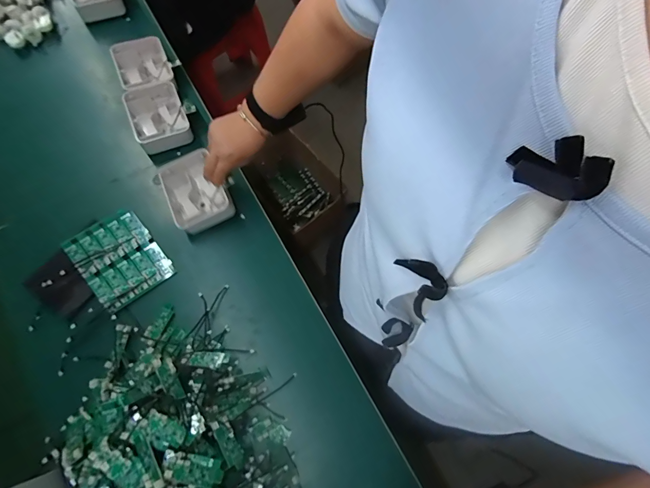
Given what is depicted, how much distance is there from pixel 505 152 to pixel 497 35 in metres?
0.061

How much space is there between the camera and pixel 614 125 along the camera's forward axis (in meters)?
0.150

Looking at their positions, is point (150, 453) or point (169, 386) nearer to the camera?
point (150, 453)

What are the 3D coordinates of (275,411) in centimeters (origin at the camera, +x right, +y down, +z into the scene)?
(-7.6, 25.5, 53.7)

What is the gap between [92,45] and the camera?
0.799 meters

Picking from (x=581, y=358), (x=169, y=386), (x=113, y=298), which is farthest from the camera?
(x=113, y=298)

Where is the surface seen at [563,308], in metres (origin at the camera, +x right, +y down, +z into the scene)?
(0.121, 0.033, 0.179)

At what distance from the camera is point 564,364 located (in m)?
0.182

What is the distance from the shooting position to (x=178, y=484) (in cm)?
42.8

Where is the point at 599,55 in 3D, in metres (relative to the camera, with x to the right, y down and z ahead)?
(0.118, -0.081, 0.152)

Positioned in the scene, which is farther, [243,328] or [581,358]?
[243,328]

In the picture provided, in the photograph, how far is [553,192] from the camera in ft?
0.546

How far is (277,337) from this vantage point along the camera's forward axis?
1.929ft

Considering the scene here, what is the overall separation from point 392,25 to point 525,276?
0.181 meters

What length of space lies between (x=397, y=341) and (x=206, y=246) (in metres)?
0.502

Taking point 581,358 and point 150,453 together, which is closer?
point 581,358

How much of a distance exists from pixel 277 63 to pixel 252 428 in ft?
1.671

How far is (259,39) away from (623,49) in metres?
1.515

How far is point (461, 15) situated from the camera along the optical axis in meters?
0.197

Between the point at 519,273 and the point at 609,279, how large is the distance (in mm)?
37

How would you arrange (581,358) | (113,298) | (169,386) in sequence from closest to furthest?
(581,358)
(169,386)
(113,298)

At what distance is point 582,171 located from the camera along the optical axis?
0.156 m

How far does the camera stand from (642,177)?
0.485ft
